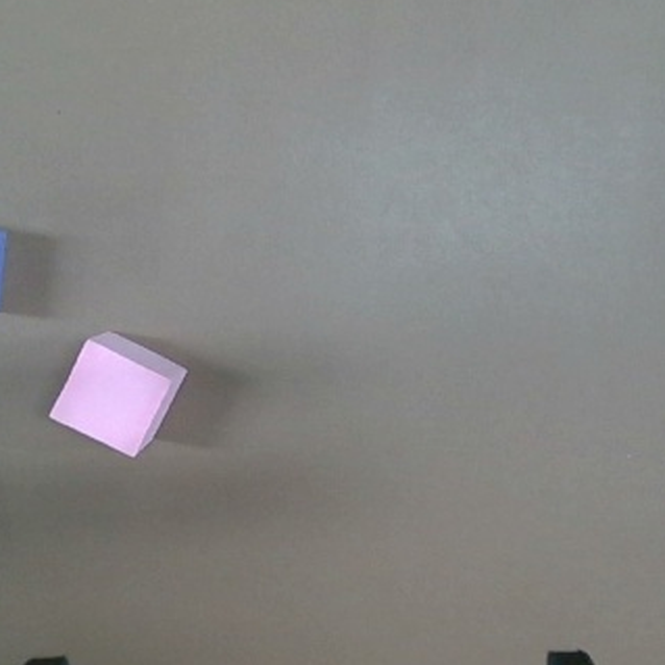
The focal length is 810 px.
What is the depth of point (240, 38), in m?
0.554
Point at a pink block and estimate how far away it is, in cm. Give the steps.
Location: (117, 397)
Opposite edges: (95, 437), (141, 346)
Size in pixels = sqrt((141 - 95)^2 + (437 - 346)^2) = 102 px
True size ≈ 6.8 cm
Distance = focal length * true size / size in pixels = 810 * 6.8 / 102 = 54.0 cm
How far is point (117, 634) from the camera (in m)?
0.616
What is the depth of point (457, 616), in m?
0.621
